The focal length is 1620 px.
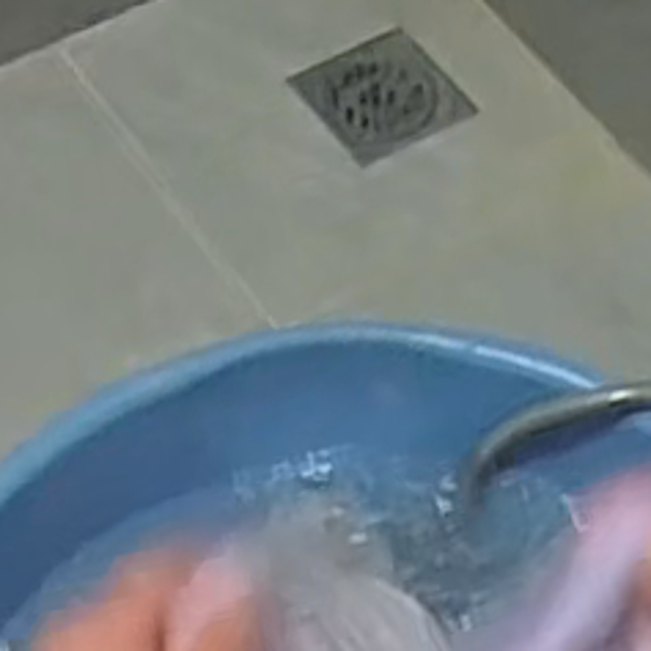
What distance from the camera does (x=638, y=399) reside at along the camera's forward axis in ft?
2.78

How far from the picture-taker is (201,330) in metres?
1.08

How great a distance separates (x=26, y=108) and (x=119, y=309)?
177 millimetres

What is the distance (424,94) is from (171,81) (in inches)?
7.28

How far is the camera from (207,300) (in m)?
1.10

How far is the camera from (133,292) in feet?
3.64

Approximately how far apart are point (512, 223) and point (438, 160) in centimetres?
7.1

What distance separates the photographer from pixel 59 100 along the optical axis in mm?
1177

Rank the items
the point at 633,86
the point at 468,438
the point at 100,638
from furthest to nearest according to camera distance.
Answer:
the point at 633,86 > the point at 468,438 > the point at 100,638

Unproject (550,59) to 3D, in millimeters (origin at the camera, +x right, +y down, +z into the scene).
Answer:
(162, -191, 1185)

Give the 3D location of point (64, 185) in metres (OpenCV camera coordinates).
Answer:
(-0.183, -0.097, 1.154)

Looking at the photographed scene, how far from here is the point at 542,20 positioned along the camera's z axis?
3.858 feet

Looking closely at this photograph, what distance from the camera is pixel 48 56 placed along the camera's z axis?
123.7cm

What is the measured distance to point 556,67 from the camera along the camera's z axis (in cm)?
118.4

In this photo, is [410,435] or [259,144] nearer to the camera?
[410,435]

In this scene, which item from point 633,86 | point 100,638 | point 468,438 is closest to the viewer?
point 100,638

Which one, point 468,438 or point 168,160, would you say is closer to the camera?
point 468,438

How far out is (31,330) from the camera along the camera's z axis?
43.68 inches

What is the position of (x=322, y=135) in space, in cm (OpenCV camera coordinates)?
(-0.2, -13.5, 118.0)

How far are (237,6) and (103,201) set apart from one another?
0.705ft

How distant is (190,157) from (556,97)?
267mm

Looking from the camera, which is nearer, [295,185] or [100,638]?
[100,638]

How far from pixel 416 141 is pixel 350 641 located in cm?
46.0
